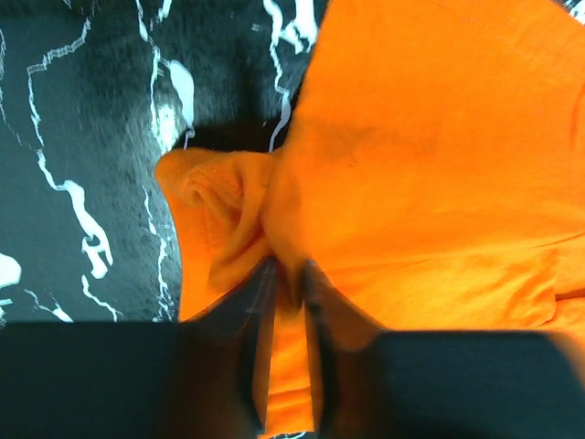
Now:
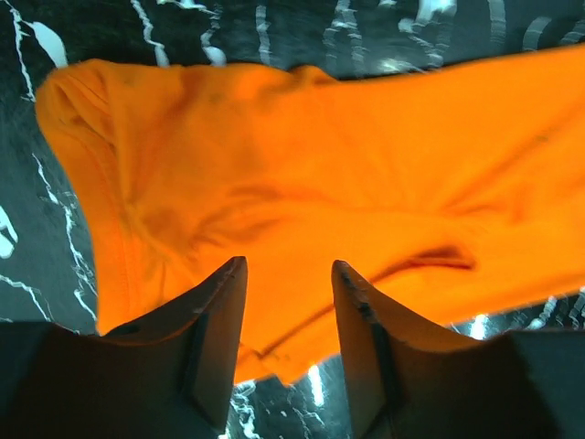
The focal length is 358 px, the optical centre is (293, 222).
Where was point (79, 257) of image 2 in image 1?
[164, 287]
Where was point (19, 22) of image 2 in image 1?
[158, 60]
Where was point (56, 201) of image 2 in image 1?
[154, 232]
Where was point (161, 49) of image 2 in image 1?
[286, 98]
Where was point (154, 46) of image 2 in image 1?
[282, 95]
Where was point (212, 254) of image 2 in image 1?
hidden
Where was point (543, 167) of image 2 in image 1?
out of view
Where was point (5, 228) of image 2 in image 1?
[103, 251]
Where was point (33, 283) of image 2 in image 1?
[117, 306]
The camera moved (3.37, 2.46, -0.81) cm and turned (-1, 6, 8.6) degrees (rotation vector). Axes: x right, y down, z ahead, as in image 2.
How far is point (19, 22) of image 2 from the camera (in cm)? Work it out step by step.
Same point in image 1: (158, 60)
Lens distortion: small
Without the rotation = (158, 60) rotated by (1, -6, -8.6) degrees = (87, 70)
Parallax in x = 87 - 19 = 68 px
Pixels from centre = 87 - 293 = -206 px
Depth = (focal length * move right - pixels from centre * move ahead) / parallax = (358 * 3.37 - (-206) * (-0.81)) / 68 = (1206.46 - 166.86) / 68 = 1039.6 / 68 = 15.3 cm
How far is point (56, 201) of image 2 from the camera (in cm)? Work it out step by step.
Same point in image 1: (154, 232)
Lens distortion: small
Without the rotation = (154, 232) rotated by (1, -6, -8.6) degrees = (112, 251)
Parallax in x = 112 - 56 = 56 px
Pixels from centre = 112 - 293 = -181 px
Depth = (focal length * move right - pixels from centre * move ahead) / parallax = (358 * 3.37 - (-181) * (-0.81)) / 56 = (1206.46 - 146.61) / 56 = 1059.85 / 56 = 18.9 cm
